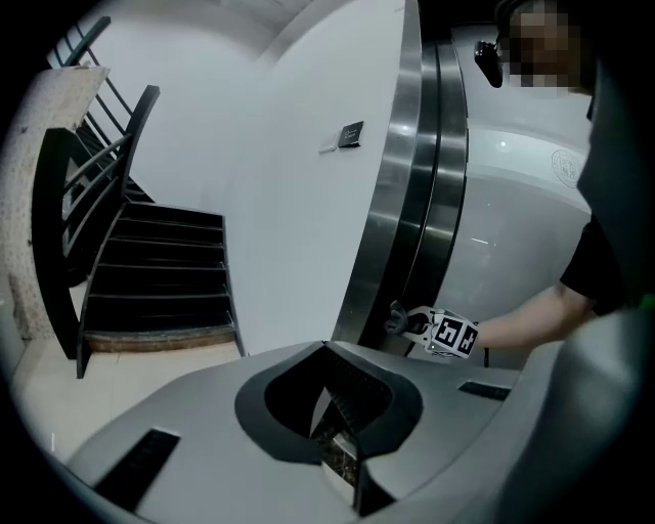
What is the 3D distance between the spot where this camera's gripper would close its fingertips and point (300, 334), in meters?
0.467

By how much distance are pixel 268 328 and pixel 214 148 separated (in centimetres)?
292.2

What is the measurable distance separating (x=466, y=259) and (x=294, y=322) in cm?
58.5

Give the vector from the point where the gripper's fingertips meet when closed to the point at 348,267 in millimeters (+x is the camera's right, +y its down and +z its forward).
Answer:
(46, -26, 278)

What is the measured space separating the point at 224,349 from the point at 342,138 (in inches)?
57.20

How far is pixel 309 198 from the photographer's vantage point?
52.9 centimetres

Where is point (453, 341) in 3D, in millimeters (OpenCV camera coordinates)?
(223, 149, 207)

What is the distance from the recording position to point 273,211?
724 mm

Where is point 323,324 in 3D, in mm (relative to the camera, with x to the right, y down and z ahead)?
(-9, 202, 433)

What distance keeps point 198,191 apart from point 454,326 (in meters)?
3.173

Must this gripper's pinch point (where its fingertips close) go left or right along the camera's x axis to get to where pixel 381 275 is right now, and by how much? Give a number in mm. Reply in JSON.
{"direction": "right", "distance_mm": 107}

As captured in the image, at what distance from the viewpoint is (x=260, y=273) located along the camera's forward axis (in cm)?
77.7

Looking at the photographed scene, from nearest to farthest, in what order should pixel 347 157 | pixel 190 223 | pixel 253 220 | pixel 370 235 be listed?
pixel 370 235 < pixel 347 157 < pixel 253 220 < pixel 190 223

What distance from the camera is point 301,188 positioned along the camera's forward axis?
57.4cm

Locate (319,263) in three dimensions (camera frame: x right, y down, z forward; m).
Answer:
(-0.022, 0.021, 0.464)

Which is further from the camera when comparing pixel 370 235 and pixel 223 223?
pixel 223 223

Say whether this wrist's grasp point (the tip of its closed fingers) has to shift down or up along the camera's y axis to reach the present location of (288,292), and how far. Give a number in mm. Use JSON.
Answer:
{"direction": "down", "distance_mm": 84}

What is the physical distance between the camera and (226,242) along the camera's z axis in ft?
4.483

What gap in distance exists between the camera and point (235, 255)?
1.123 metres

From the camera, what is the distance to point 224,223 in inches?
59.82

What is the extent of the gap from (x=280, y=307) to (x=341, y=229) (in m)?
0.415

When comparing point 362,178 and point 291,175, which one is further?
point 291,175

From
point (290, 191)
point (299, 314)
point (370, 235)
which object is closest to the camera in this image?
point (370, 235)

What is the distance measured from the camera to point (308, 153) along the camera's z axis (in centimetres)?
56.4

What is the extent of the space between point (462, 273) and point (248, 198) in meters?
1.272

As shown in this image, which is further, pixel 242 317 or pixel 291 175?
pixel 242 317

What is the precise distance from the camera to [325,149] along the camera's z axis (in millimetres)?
484
